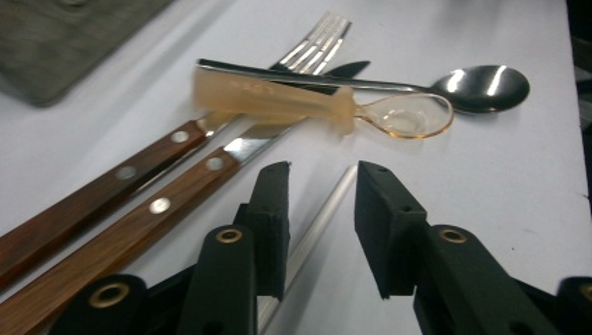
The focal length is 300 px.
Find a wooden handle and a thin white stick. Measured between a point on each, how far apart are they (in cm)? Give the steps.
Wooden handle: pixel (31, 242), depth ≈ 10.7 cm
Thin white stick: pixel (305, 247), depth ≈ 12.7 cm
Offset in the image plane ≈ 9.8 cm
Depth offset = 12.7 − 10.7 = 2.0 cm
Total distance = √(offset in the image plane² + depth offset²) = √(9.8² + 2.0²) = 10.0 cm
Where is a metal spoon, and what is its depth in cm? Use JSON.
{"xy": [486, 88], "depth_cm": 17.2}
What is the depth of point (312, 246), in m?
0.128
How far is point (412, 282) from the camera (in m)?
0.077
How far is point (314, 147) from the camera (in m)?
0.153
